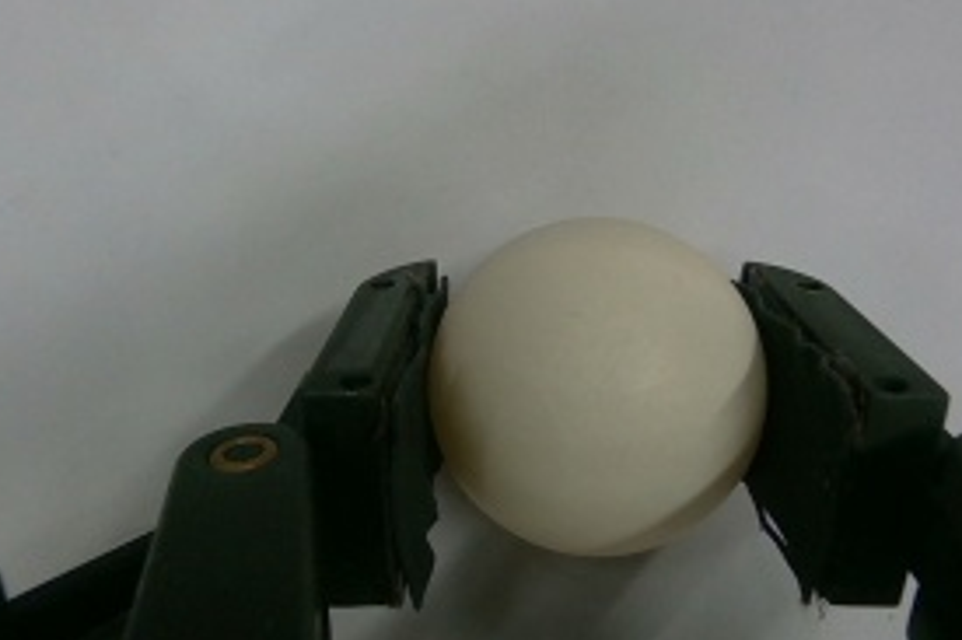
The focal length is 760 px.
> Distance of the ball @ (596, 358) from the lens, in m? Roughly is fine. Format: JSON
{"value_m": 0.07}
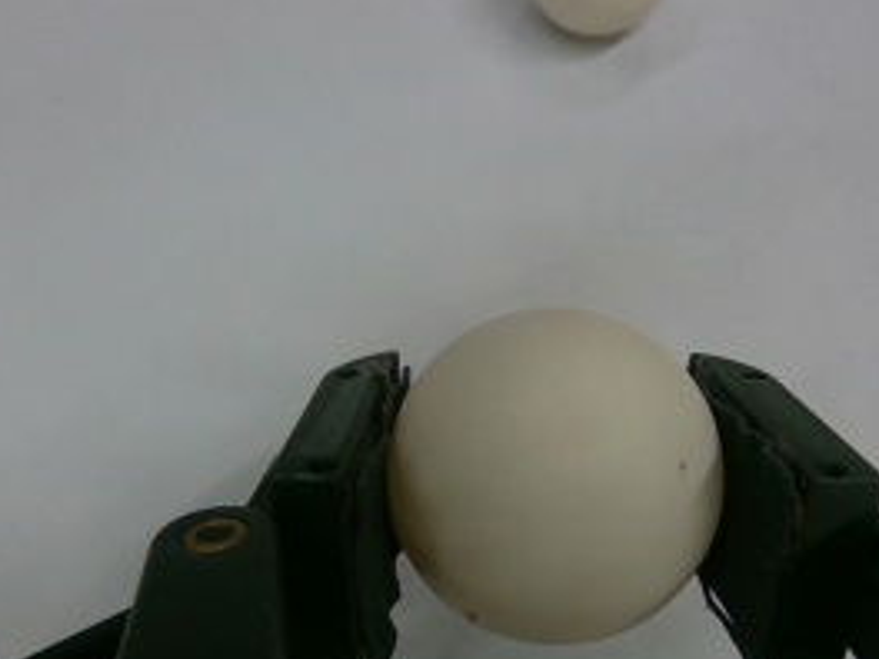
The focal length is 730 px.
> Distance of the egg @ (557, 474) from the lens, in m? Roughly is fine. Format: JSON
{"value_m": 0.08}
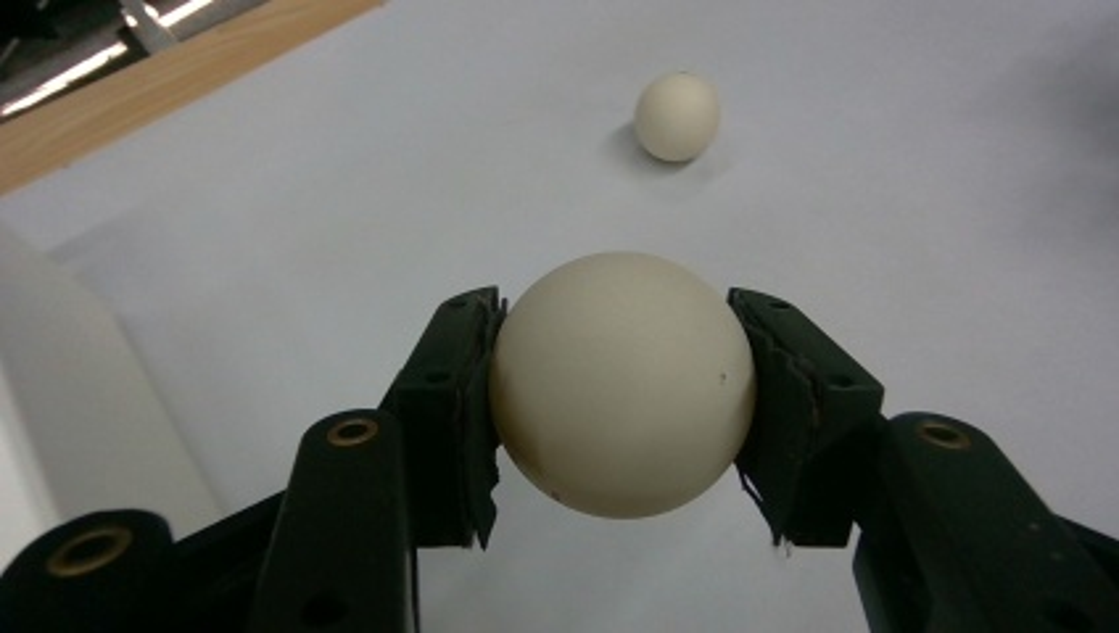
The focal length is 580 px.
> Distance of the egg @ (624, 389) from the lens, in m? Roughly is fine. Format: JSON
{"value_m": 0.08}
